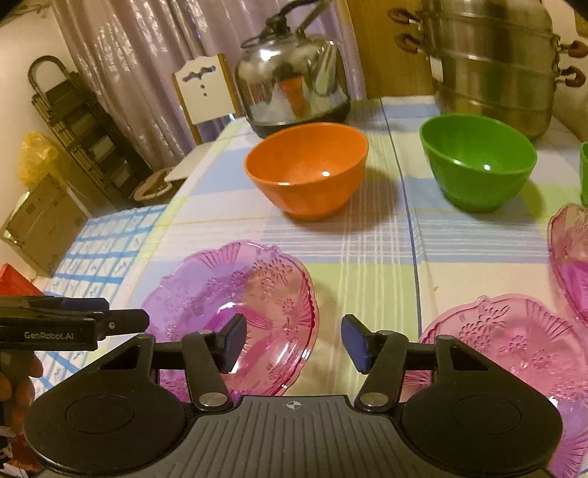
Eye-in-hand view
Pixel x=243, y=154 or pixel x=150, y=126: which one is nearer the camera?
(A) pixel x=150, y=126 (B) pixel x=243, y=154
(B)
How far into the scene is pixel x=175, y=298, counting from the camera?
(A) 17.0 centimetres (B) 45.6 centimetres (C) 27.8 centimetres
(C)
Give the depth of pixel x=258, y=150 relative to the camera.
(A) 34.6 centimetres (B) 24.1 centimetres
(A)
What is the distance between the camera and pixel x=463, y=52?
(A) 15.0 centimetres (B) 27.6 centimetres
(B)
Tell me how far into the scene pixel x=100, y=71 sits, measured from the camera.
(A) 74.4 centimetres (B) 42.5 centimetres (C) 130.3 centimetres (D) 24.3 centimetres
(C)
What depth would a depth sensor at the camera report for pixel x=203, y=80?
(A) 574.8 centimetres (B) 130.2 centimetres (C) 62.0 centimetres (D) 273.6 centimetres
(B)
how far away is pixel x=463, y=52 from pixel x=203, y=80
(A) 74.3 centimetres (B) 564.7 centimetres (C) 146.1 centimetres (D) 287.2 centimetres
(C)
